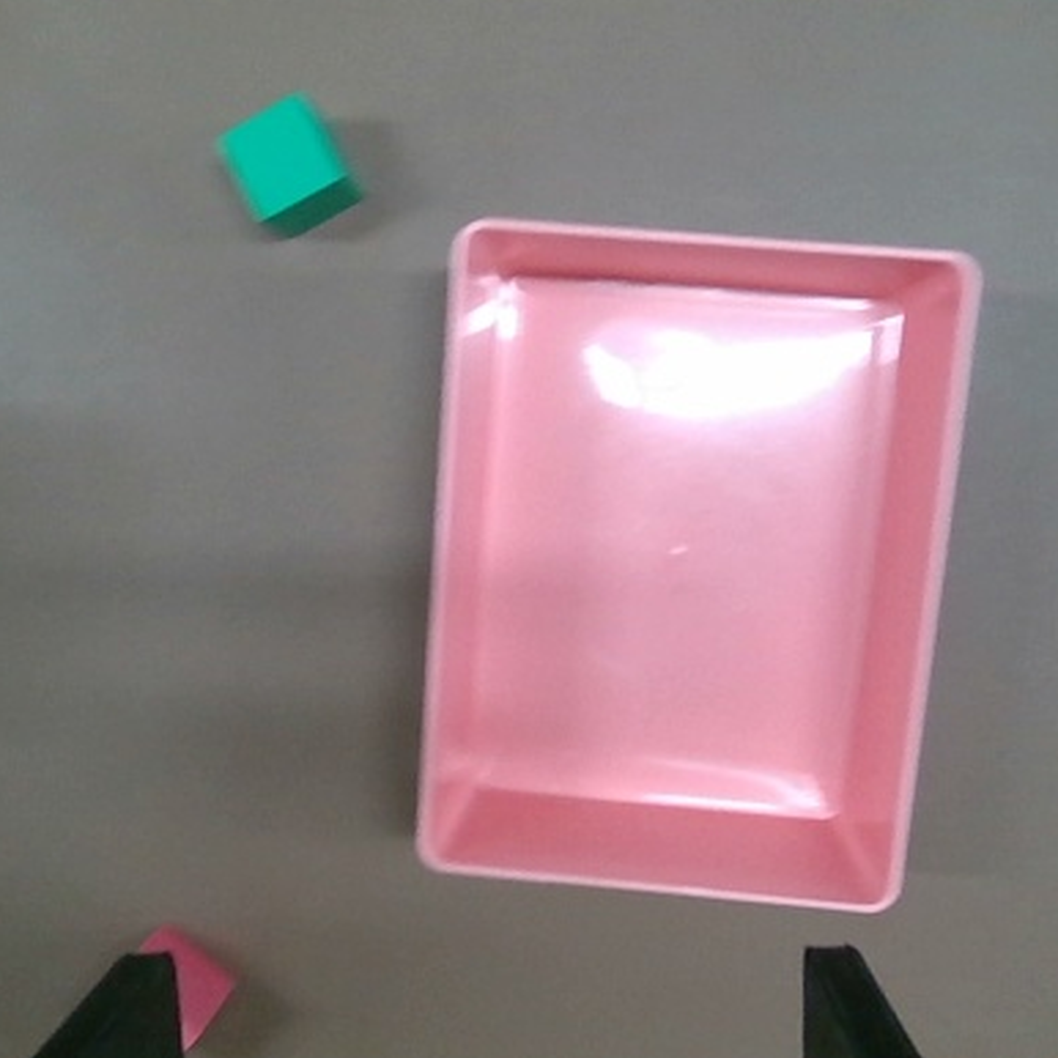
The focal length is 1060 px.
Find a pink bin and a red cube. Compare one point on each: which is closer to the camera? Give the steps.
Pink bin: at (927, 576), depth ≈ 51.3 cm
Red cube: at (201, 979), depth ≈ 64.8 cm
Depths: 51.3 < 64.8
Answer: pink bin
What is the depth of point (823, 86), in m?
0.567
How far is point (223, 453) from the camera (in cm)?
62.0
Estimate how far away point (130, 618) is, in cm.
63.8
